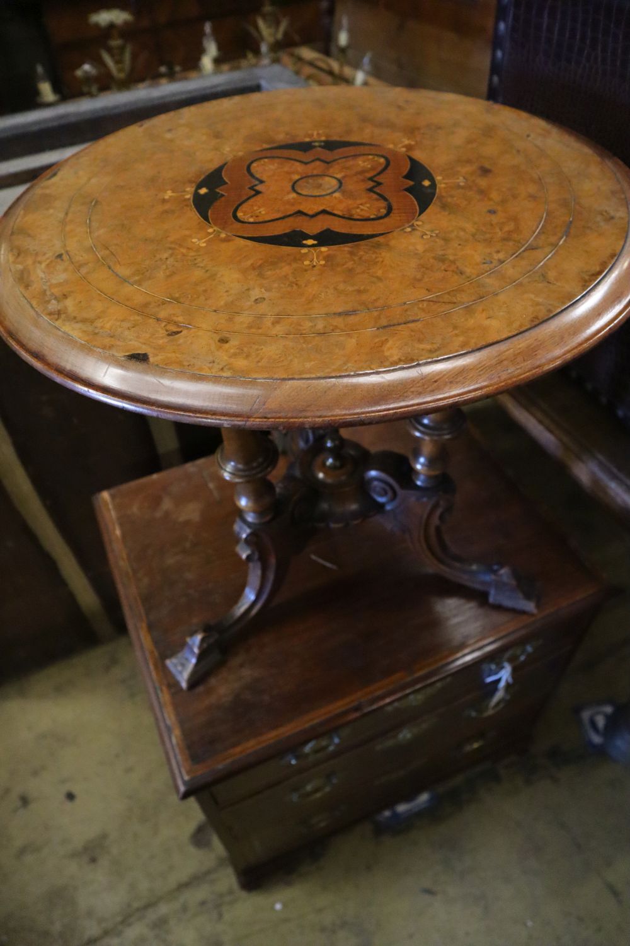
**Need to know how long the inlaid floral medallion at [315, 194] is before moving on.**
203 mm.

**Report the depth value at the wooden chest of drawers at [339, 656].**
786 mm.

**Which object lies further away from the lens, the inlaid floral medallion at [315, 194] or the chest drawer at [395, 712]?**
The chest drawer.

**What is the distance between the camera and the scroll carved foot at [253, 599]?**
788 mm.

